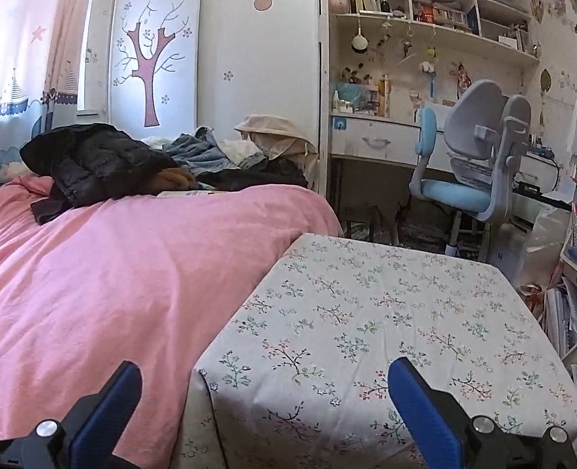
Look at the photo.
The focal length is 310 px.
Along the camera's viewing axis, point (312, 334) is 0.358 m out.
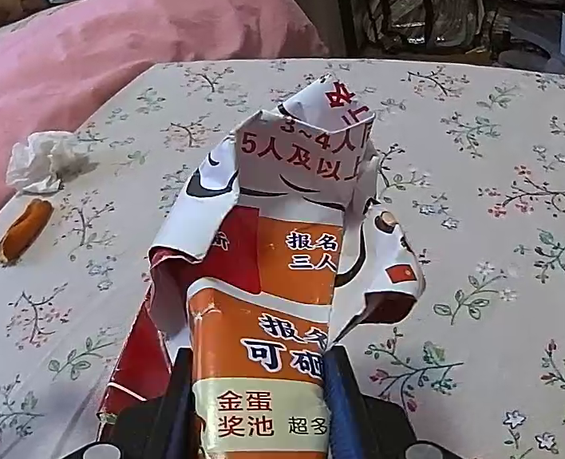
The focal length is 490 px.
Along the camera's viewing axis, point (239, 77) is 0.457 m out.
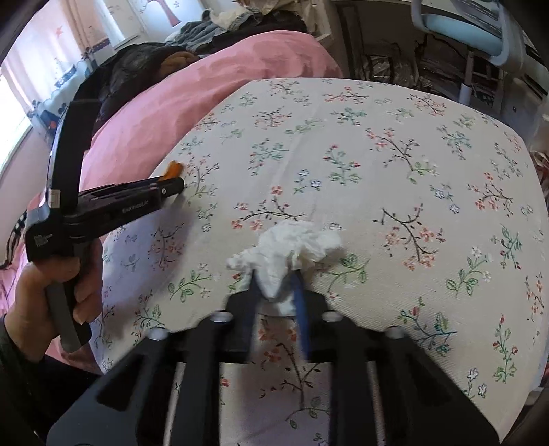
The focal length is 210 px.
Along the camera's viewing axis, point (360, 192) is 0.155 m out.
